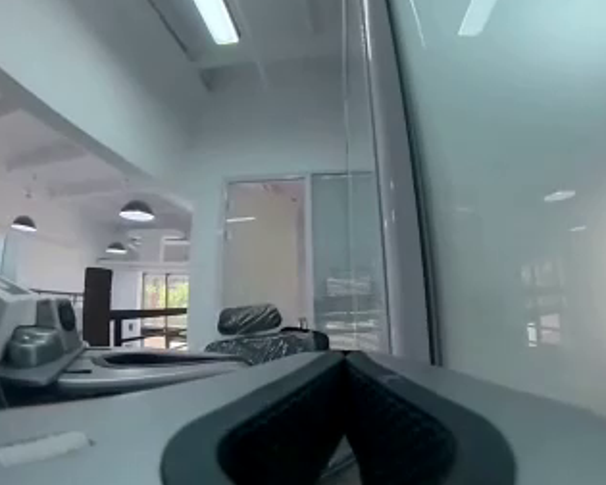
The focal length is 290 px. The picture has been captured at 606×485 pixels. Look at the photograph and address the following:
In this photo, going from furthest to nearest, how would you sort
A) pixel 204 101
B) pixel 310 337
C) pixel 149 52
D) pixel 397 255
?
pixel 204 101 > pixel 149 52 > pixel 310 337 > pixel 397 255

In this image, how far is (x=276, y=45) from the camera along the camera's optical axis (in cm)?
297.1

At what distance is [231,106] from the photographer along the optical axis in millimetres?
3560

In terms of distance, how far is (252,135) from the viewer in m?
3.46

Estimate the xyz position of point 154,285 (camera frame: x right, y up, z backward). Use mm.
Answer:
(-2221, -669, -4269)

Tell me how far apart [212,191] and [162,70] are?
4.943ft

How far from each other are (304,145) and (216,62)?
5.272 ft

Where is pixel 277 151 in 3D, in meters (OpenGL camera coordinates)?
(-0.316, 1.081, -3.382)

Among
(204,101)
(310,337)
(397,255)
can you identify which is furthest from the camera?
(204,101)

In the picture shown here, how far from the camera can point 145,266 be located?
14.079ft

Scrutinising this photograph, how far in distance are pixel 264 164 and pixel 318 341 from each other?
2312mm

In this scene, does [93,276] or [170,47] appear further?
[170,47]

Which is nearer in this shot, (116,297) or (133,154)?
(133,154)

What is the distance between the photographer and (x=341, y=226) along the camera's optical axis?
3.16m

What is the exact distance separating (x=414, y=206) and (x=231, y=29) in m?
2.34

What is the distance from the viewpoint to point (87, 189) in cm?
393.7

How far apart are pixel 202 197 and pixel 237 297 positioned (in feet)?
4.11

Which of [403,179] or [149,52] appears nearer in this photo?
[403,179]

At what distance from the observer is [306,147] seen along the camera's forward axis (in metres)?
3.32

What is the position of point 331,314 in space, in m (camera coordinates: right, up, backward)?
(0.295, -0.773, -3.081)

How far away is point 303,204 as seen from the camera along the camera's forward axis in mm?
3315

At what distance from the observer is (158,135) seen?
301.7 centimetres

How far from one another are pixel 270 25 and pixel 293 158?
4.987ft
